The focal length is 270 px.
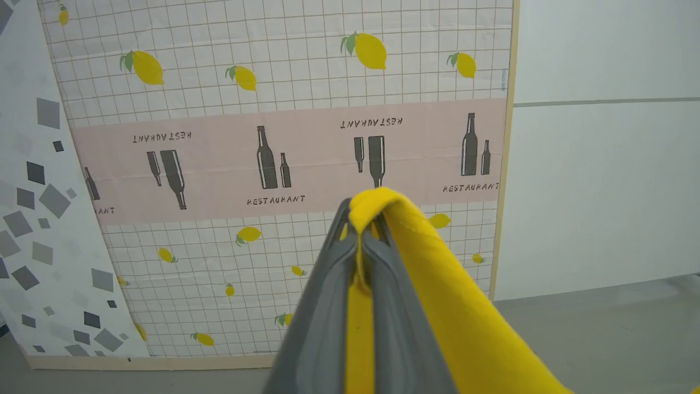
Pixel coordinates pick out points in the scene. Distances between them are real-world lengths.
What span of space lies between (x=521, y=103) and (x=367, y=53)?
594mm

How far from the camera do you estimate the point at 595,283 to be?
45.04 inches

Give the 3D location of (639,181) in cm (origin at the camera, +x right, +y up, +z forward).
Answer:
(118.0, 2.4, 101.9)

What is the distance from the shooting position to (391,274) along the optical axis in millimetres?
71

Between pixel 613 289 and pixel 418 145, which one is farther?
pixel 613 289

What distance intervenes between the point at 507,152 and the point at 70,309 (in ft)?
5.067

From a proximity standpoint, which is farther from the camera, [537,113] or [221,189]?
[537,113]

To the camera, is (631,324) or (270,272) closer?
(270,272)

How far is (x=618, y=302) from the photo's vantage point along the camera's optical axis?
3.707 feet

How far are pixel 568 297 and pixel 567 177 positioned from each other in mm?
603

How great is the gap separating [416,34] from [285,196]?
56.9cm

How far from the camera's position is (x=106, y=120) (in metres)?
0.701

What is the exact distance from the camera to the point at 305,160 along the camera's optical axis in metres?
0.767

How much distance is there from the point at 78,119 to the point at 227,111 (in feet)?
1.366

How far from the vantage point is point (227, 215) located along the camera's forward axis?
2.626 feet

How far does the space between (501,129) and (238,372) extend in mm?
1231

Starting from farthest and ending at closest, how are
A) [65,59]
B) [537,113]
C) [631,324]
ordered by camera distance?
1. [631,324]
2. [537,113]
3. [65,59]

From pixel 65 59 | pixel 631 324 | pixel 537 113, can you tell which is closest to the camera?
pixel 65 59

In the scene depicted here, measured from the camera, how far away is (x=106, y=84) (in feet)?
2.211

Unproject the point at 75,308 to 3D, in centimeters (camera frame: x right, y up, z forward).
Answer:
(-95.4, -42.4, 87.3)

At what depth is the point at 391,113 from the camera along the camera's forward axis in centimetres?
74.4

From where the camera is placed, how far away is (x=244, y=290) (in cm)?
87.6

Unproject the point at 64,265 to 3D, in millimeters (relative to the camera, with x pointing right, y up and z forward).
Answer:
(-928, -253, 820)
